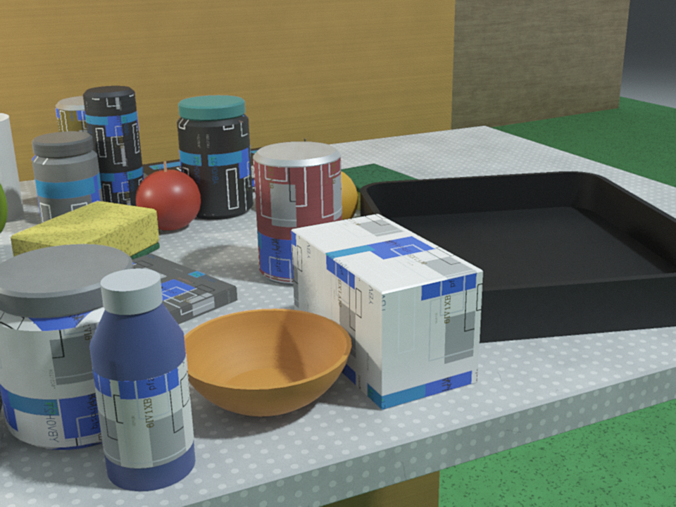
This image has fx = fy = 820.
From the lens, the jar at (217, 153) is about 33.2 inches away.
Relative to the camera, the can at (115, 141) sits at a depth of 33.6 inches.
From the camera's viewpoint, the farther of the surface at (151, 379) and the surface at (591, 46) is the surface at (591, 46).
The estimated depth of the bottle at (141, 385) from the camera is 16.4 inches.
Between the surface at (20, 382) and the surface at (607, 50), the one that comes first in depth is the surface at (20, 382).
The distance of the jar at (217, 153) from the surface at (591, 46) is about 210.1 inches.
